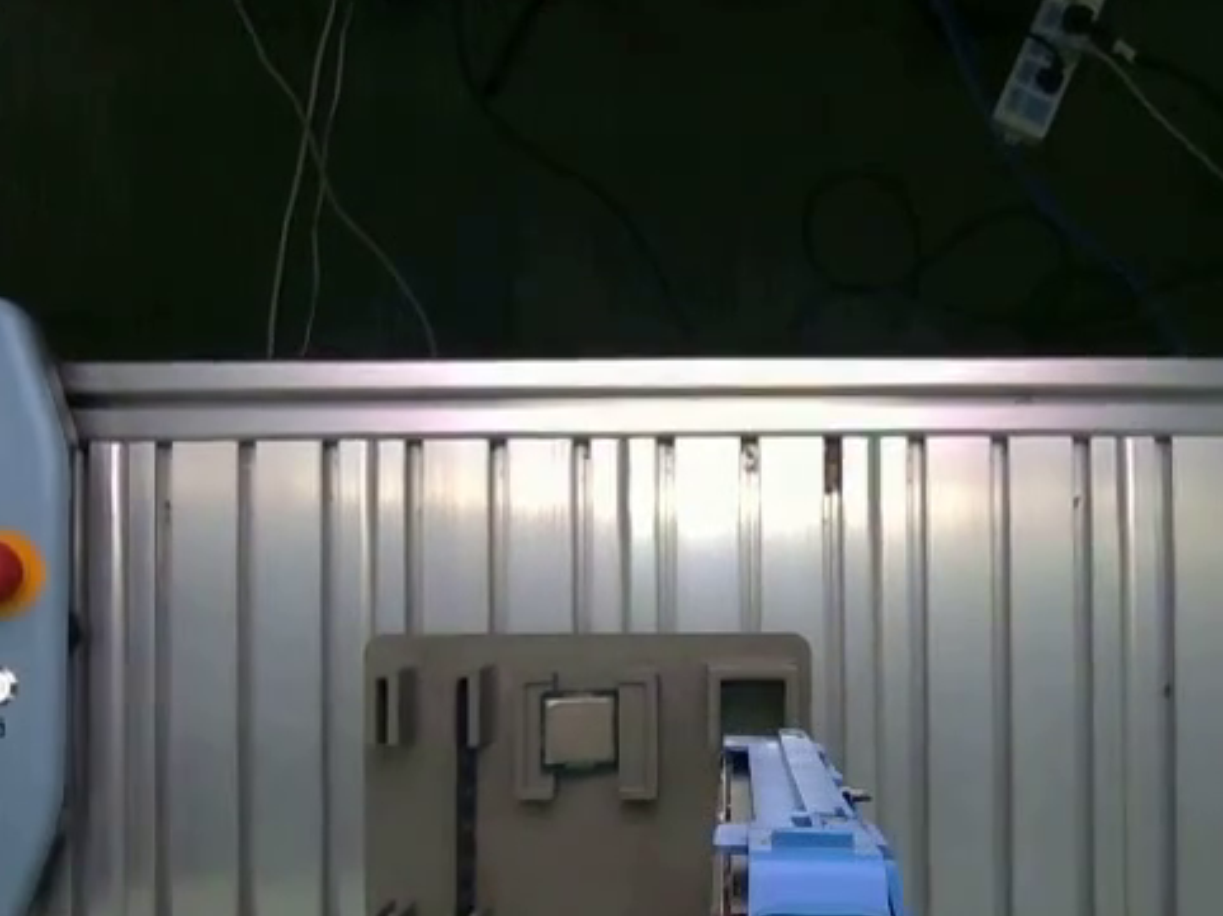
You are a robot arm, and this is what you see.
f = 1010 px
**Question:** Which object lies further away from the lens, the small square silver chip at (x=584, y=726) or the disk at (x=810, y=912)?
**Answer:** the small square silver chip

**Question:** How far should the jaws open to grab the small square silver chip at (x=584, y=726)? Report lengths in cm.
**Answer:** 3.3cm

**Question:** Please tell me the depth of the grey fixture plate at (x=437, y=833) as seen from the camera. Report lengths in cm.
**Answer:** 46.6cm

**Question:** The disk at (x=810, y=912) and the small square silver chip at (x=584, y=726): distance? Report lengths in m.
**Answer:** 0.347m

